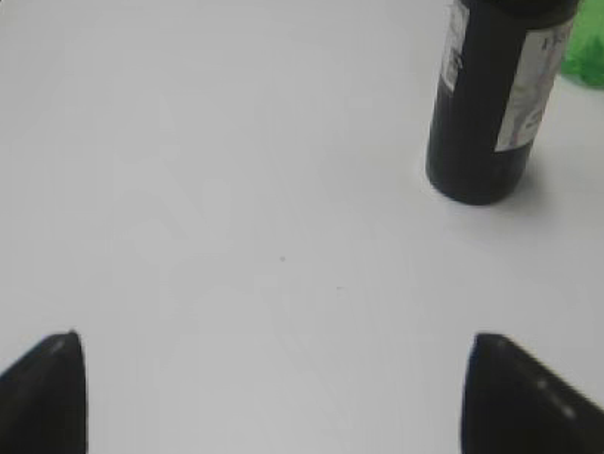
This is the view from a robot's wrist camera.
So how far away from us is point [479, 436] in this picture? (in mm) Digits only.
114
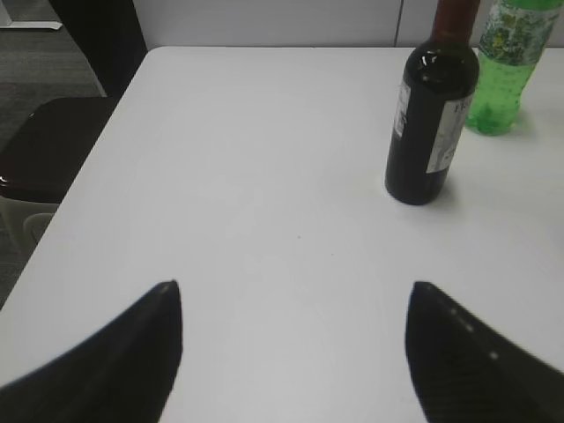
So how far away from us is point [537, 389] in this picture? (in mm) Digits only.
70
